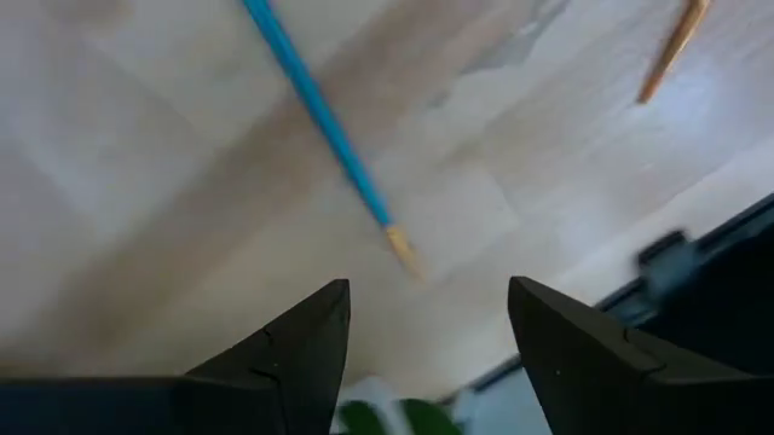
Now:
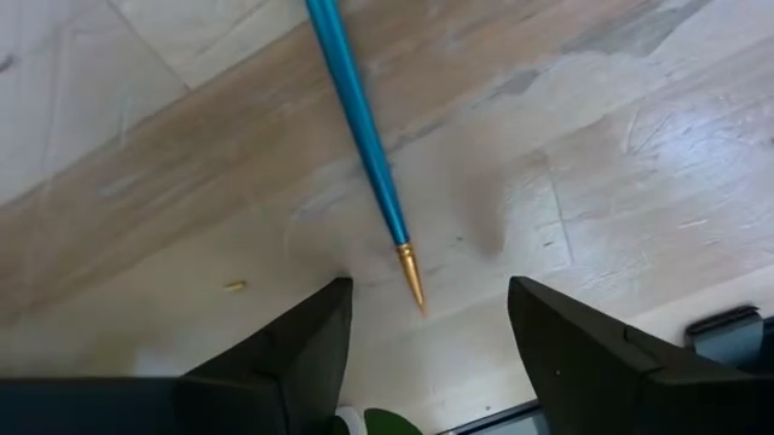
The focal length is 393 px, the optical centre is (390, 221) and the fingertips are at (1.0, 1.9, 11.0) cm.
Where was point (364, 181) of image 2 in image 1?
[351, 186]
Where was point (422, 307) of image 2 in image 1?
[415, 276]
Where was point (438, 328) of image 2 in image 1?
[431, 291]
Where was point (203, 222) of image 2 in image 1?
[251, 231]
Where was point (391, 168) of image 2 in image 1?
[369, 171]
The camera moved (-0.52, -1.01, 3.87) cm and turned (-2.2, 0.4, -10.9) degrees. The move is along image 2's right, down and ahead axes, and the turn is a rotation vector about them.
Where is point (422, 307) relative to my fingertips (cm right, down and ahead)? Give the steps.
In image 1: (415, 276)
Lens distortion: small
With the camera's turn undone = (415, 276) rotated by (2.2, -0.4, 10.9) degrees = (403, 264)
Parallax in y = 264 − 307 = -43 px
Pixels from centre = 264 − 221 = 43 px
Depth = (focal length × move down − pixels from centre × move ahead) ÷ parallax = (393 × (-1.01) − 43 × 3.87) ÷ (-43) = (-396.93 − 166.41) ÷ (-43) = -563.34 ÷ (-43) = 13.1 cm
Right of the camera = (x − centre x) × depth ÷ focal length = (422 − 390) × 13.1 ÷ 393 = 1.1 cm
Down from the camera = (y − centre y) × depth ÷ focal length = (307 − 221) × 13.1 ÷ 393 = 2.9 cm
Offset = (right, down, depth) − fingertips = (1.1, 2.9, 13.1) − (1.0, 1.9, 11.0) = (0.1, 1.0, 2.1) cm
Between the fingers? no
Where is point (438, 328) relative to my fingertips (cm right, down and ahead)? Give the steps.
In image 1: (431, 291)
Lens distortion: small
With the camera's turn undone = (431, 291) rotated by (2.2, -0.4, 10.9) degrees = (416, 282)
Parallax in y = 282 − 328 = -46 px
Pixels from centre = 282 − 221 = 61 px
Depth = (focal length × move down − pixels from centre × move ahead) ÷ parallax = (393 × (-1.01) − 61 × 3.87) ÷ (-46) = (-396.93 − 236.07) ÷ (-46) = -633 ÷ (-46) = 13.8 cm
Right of the camera = (x − centre x) × depth ÷ focal length = (438 − 390) × 13.8 ÷ 393 = 1.7 cm
Down from the camera = (y − centre y) × depth ÷ focal length = (328 − 221) × 13.8 ÷ 393 = 3.8 cm
Offset = (right, down, depth) − fingertips = (1.7, 3.8, 13.8) − (1.0, 1.9, 11.0) = (0.7, 1.9, 2.8) cm
Between the fingers? no
